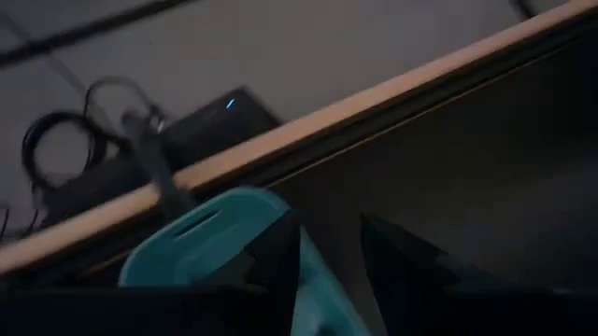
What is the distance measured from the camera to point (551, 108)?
0.934ft

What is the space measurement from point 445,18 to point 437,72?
1.269 meters

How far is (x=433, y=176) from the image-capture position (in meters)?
0.260

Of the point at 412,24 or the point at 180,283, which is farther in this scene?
the point at 412,24

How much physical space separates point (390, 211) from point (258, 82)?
3.296 ft

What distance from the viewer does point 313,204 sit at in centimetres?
24.7

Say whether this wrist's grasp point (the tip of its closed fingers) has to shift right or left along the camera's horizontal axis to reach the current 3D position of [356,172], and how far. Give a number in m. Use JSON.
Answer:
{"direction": "right", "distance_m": 0.037}

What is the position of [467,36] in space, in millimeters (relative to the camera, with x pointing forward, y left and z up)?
(1277, -710, 571)

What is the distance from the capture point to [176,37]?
1.193 metres

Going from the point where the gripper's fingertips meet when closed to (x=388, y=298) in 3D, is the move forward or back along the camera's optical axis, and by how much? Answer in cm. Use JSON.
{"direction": "back", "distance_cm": 2.9}

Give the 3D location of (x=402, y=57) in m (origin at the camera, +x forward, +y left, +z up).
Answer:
(1.215, -0.408, 0.457)

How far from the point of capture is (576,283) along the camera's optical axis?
24.5 centimetres

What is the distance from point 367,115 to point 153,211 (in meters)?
0.184

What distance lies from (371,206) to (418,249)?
0.180 metres

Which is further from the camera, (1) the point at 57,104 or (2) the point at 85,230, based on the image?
(1) the point at 57,104

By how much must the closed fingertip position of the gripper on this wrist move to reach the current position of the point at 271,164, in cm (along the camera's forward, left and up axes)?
(12.9, 3.3, 2.4)

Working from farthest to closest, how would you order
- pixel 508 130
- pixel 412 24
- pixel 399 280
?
pixel 412 24 → pixel 508 130 → pixel 399 280

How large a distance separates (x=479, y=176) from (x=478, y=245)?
59mm

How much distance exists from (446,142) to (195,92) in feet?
3.456

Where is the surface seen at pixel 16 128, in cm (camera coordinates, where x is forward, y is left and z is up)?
(107.8, 102.5, 15.2)

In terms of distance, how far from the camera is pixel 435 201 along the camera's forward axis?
254mm

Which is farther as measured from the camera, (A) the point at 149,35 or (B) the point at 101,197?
(A) the point at 149,35

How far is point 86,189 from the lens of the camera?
0.246 meters

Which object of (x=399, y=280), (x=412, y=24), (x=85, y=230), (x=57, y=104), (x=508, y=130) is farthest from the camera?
(x=412, y=24)

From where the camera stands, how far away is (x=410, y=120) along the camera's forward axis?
0.271 metres

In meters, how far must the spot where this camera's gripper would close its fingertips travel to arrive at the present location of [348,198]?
0.143

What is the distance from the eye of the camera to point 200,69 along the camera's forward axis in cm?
116.4
